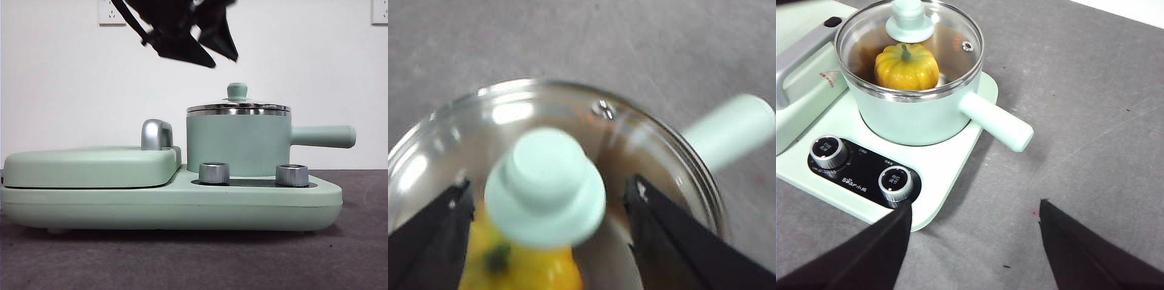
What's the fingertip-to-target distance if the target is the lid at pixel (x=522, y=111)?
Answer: about 4.7 inches
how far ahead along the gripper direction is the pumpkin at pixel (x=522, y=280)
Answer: about 2.3 inches
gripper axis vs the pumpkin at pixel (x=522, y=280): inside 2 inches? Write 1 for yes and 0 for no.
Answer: 0
